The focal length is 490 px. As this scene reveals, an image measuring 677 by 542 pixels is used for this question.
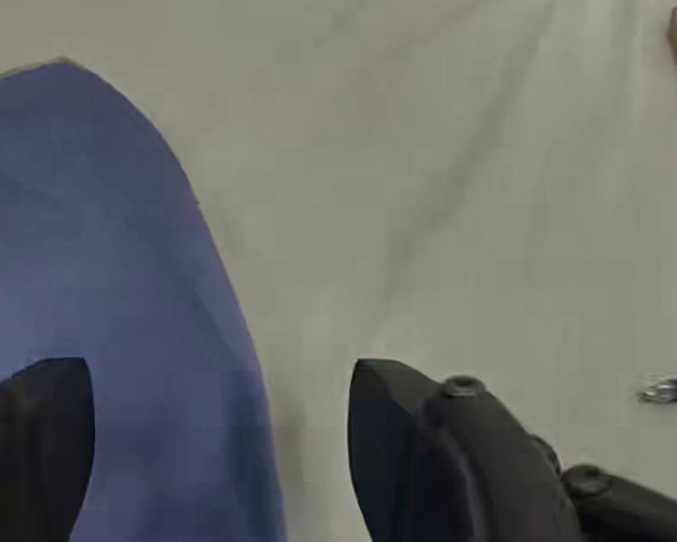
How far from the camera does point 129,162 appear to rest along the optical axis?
6.74 inches

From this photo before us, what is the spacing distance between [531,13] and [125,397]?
0.347 metres

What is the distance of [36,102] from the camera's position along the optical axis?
0.536 ft

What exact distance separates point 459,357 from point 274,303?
76mm

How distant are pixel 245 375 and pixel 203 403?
0.054 feet

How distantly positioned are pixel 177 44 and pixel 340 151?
10.4cm

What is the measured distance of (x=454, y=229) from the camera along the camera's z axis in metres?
0.217

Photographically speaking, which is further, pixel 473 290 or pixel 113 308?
pixel 473 290

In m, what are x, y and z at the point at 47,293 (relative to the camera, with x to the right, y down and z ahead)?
(-0.097, 0.012, 0.149)

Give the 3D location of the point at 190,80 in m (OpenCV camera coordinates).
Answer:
(-0.070, -0.091, 0.217)

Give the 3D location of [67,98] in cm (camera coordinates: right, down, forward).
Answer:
(-10.9, -6.7, 16.8)

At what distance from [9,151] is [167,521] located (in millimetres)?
147

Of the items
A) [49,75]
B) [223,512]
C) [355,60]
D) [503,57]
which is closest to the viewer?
[223,512]

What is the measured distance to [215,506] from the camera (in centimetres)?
14.4

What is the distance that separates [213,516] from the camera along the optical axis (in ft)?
0.472

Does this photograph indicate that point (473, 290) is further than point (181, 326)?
Yes

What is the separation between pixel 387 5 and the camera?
276mm

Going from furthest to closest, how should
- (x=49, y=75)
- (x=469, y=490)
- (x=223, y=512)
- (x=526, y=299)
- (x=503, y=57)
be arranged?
(x=503, y=57), (x=526, y=299), (x=49, y=75), (x=223, y=512), (x=469, y=490)

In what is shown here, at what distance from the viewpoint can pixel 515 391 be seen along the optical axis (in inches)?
7.66

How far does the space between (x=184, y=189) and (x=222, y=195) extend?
0.93 inches

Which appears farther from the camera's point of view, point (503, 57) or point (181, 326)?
point (503, 57)

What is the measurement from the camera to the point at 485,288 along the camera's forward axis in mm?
209

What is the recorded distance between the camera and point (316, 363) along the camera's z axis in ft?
0.591
